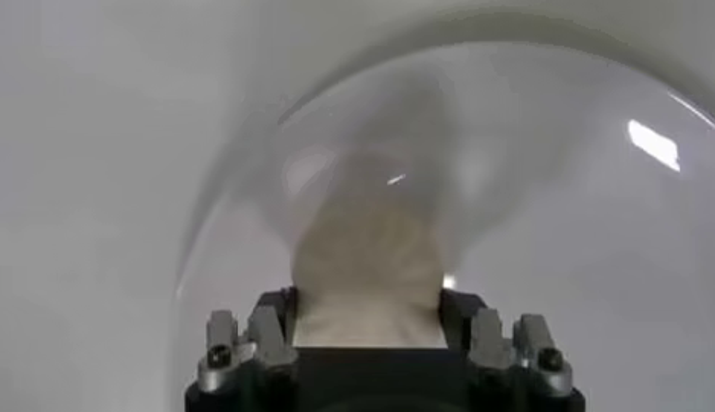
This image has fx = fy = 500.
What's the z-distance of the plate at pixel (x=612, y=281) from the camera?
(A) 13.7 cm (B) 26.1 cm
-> (B) 26.1 cm
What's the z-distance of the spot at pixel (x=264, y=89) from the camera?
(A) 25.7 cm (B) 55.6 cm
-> (A) 25.7 cm
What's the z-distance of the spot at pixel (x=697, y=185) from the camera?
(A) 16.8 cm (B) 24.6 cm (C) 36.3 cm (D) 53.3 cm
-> (B) 24.6 cm
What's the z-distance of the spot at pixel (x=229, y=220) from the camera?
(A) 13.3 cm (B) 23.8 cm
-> (B) 23.8 cm
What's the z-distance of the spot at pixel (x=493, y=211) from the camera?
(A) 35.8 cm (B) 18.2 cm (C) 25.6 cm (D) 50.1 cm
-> (C) 25.6 cm
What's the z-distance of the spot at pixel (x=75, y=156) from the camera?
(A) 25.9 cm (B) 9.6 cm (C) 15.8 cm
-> (A) 25.9 cm
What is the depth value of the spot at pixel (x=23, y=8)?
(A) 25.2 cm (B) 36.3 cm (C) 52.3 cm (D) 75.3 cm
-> (A) 25.2 cm
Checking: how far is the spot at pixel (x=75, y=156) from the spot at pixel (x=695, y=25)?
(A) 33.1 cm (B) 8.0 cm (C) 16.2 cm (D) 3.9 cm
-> (A) 33.1 cm
